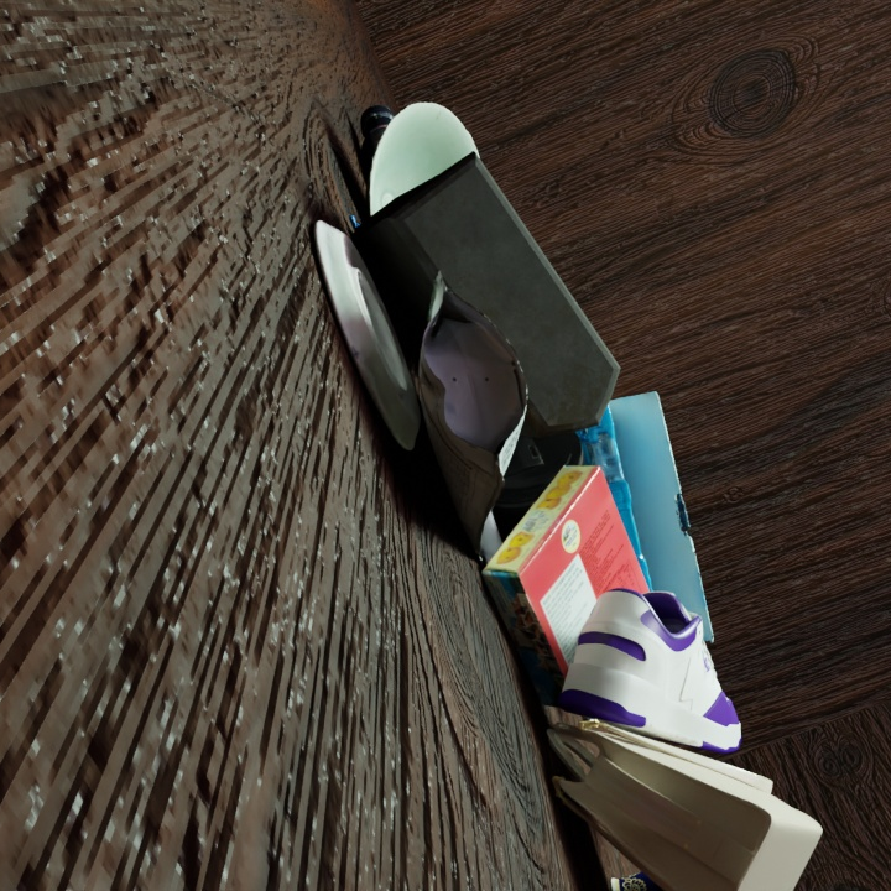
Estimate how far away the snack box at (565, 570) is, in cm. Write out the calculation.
Edges: (597, 467), (546, 705)
Actual size ≈ 19.8 cm
Size in pixels = √((597 - 546)² + (705 - 467)²) = 243 px
Focal length ≈ 1140 px
Depth = focal length · actual size / size in pixels = 1140 · 19.8 / 243 = 92.9 cm
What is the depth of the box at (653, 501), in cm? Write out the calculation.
Edges: (648, 392), (708, 641)
Actual size ≈ 24.0 cm
Size in pixels = √((708 - 648)² + (641 - 392)²) = 256 px
Depth = focal length · actual size / size in pixels = 1140 · 24.0 / 256 = 106.9 cm
